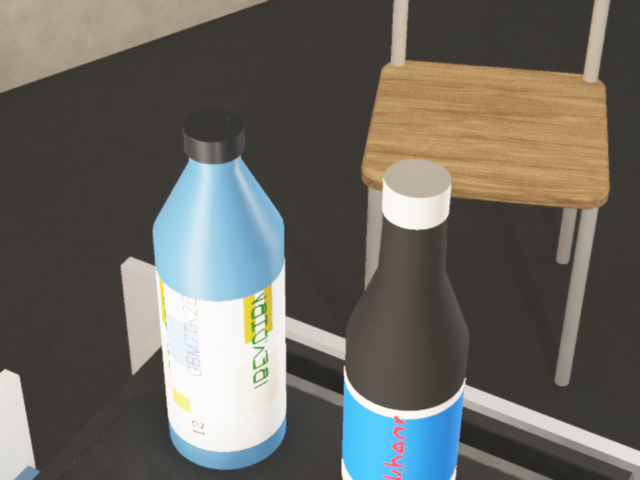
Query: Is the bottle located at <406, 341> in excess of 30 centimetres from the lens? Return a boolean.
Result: True
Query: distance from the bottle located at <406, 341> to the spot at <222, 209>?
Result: I'd say 11.8 centimetres.
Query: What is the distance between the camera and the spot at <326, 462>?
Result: About 78.0 centimetres.
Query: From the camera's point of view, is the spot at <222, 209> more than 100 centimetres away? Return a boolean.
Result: False
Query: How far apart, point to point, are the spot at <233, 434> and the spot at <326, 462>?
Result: It's about 6.0 centimetres.
